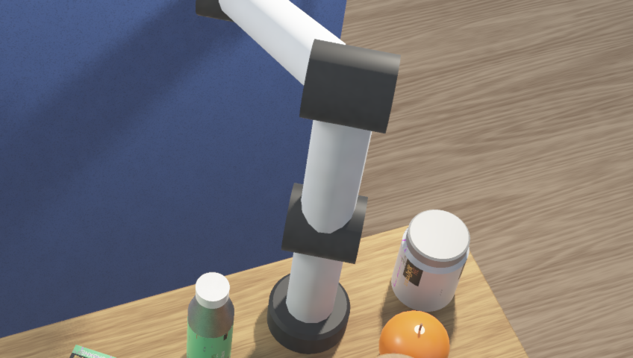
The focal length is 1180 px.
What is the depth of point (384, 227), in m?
2.02
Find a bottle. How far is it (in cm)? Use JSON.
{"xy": [210, 318], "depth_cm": 106.1}
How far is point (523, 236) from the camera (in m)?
2.04
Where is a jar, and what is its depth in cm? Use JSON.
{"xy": [431, 260], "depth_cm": 114.1}
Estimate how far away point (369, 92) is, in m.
0.88
